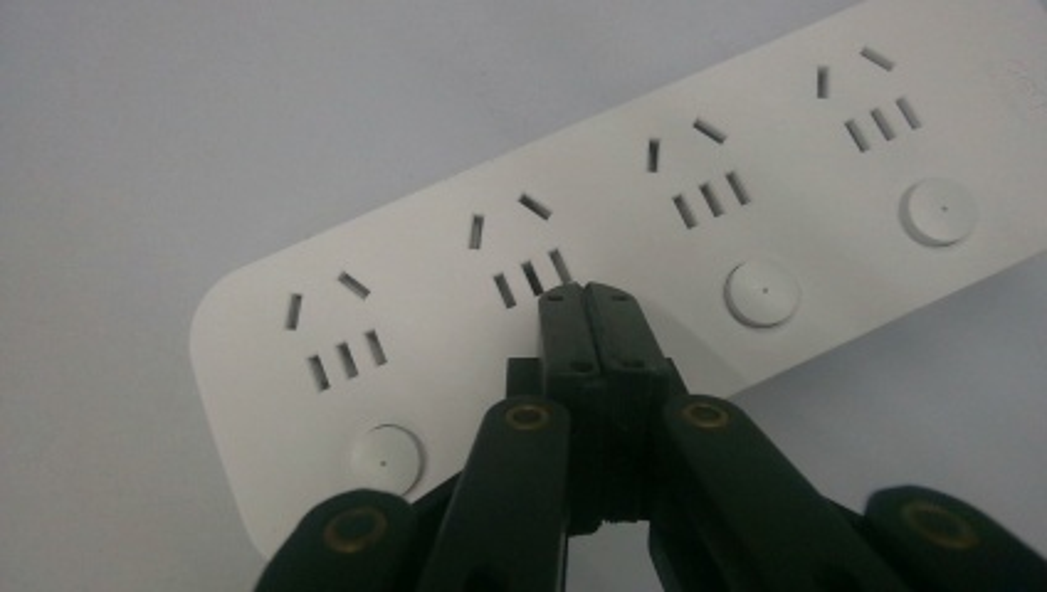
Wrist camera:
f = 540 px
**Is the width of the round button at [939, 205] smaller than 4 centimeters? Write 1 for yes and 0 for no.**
1

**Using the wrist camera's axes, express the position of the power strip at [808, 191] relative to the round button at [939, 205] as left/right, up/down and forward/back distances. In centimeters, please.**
Left by 2.6 centimeters, then up by 0.4 centimeters, then forward by 0.3 centimeters.

